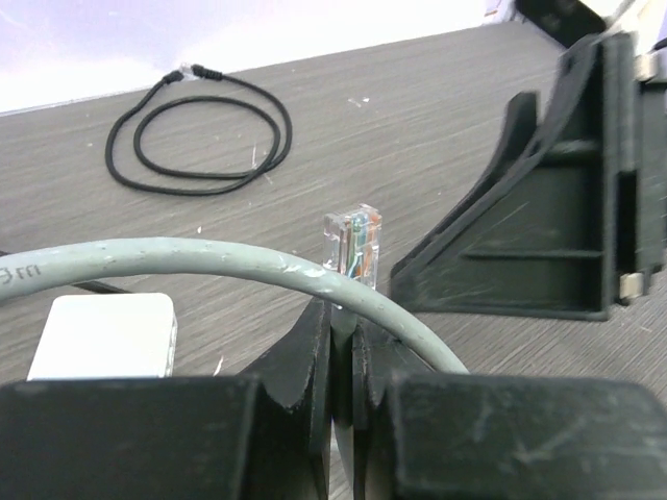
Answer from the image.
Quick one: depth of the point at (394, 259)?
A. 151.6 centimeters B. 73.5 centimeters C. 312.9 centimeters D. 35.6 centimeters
D.
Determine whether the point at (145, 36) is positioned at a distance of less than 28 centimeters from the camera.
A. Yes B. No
B.
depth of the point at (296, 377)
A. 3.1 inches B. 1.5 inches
A.
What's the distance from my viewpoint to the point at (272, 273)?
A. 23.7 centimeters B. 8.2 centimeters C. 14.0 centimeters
B.
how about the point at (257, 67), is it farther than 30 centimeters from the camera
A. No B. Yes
B.
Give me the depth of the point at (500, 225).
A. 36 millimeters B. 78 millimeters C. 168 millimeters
C.
